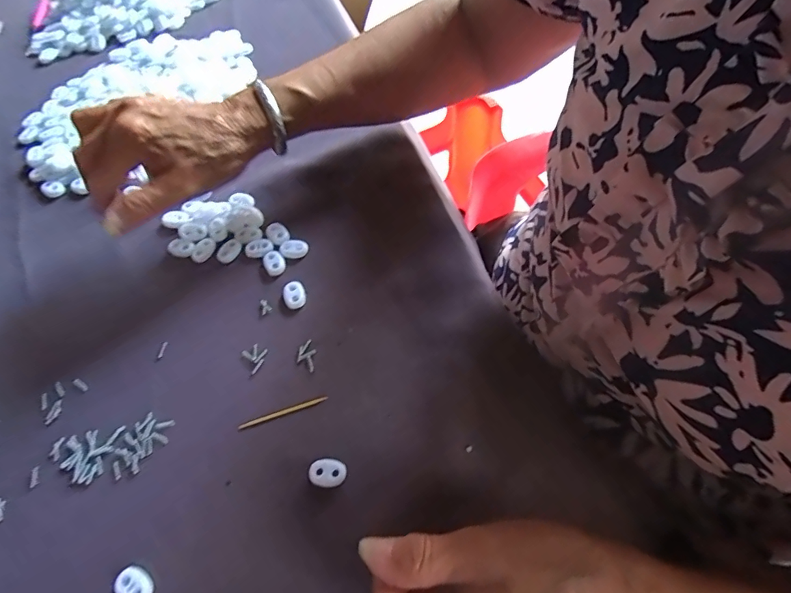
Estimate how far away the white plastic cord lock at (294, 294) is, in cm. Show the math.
Edge pixels: (294, 280), (294, 310)
Actual size: about 2.3 cm
Size in the image = 310 - 280 = 30 px
Focal length: about 460 px
Depth = focal length * actual size / size in the image = 460 * 2.3 / 30 = 35.3 cm
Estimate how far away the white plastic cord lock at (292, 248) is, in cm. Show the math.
Edge pixels: (278, 249), (308, 249)
Actual size: about 2.5 cm
Size in the image = 308 - 278 = 30 px
Depth = focal length * actual size / size in the image = 460 * 2.5 / 30 = 38.3 cm
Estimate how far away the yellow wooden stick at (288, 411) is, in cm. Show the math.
Edge pixels: (237, 428), (327, 397)
Actual size: about 6.4 cm
Size in the image = sqrt((327 - 237)^2 + (428 - 397)^2) = 95 px
Depth = focal length * actual size / size in the image = 460 * 6.4 / 95 = 31.0 cm
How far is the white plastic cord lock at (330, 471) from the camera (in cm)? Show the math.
Edge pixels: (307, 473), (347, 473)
Actual size: about 2.4 cm
Size in the image = 347 - 307 = 40 px
Depth = focal length * actual size / size in the image = 460 * 2.4 / 40 = 27.6 cm
